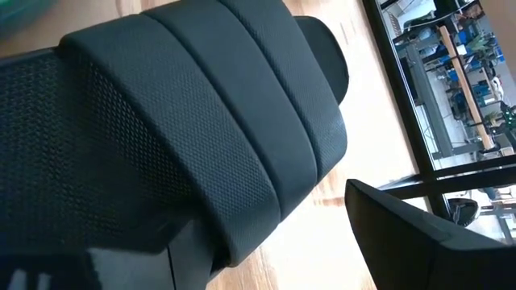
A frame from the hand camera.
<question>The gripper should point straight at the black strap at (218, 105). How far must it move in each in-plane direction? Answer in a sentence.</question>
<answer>The move is 2.4 centimetres left and 3.9 centimetres up.</answer>
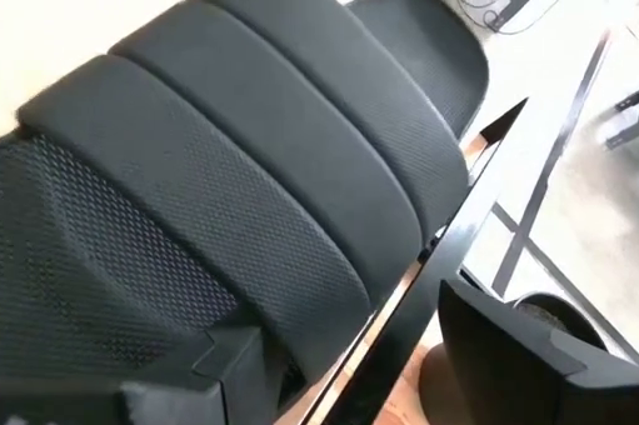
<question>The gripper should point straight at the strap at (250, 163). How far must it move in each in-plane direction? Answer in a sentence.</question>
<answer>The move is 2.9 centimetres left and 3.6 centimetres up.</answer>
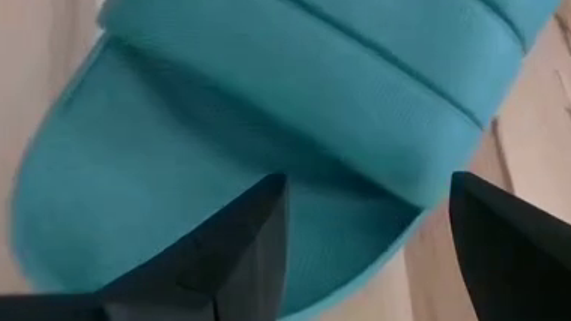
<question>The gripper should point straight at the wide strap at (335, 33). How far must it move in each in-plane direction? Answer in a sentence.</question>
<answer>The move is 0.9 centimetres left and 3.1 centimetres up.</answer>
